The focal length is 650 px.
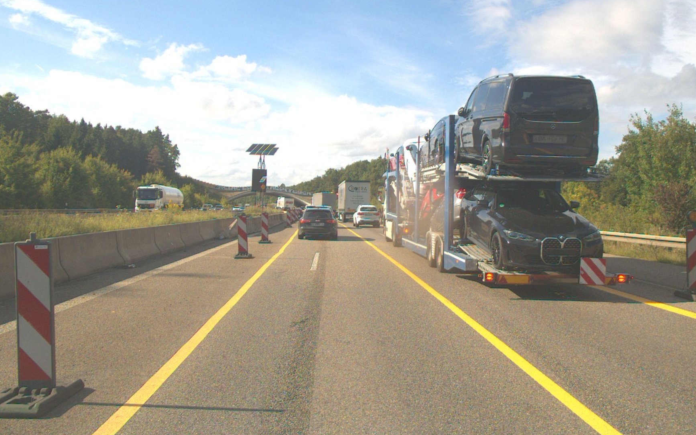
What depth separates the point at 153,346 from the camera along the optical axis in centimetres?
707

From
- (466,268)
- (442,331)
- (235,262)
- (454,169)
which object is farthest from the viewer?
(235,262)

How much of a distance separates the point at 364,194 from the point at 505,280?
5449 centimetres

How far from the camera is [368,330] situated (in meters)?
8.15

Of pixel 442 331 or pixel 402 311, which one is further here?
pixel 402 311

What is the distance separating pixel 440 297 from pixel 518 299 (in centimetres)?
132

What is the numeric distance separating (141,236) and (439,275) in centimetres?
865

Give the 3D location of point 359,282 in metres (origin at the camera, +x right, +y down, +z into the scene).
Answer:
(0.23, 1.25, 13.21)

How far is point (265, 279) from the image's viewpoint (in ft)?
44.6

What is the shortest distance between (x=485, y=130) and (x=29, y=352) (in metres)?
11.0

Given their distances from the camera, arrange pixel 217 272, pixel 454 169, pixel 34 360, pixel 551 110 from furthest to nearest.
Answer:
pixel 217 272
pixel 454 169
pixel 551 110
pixel 34 360

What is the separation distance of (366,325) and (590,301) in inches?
181

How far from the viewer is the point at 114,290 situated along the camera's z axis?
11.6m

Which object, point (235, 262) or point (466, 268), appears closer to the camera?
point (466, 268)

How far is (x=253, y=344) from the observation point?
7340mm

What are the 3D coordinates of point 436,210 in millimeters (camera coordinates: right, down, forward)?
(2601, -194, 19255)

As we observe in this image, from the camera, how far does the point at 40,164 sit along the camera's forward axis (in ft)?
193

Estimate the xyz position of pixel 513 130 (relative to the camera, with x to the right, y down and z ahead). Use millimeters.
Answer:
(2871, -1434, 11230)

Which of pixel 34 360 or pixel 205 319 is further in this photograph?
pixel 205 319

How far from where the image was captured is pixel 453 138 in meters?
14.1

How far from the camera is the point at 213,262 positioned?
17536mm

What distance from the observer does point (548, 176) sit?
38.4ft

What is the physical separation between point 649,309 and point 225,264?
10.4m
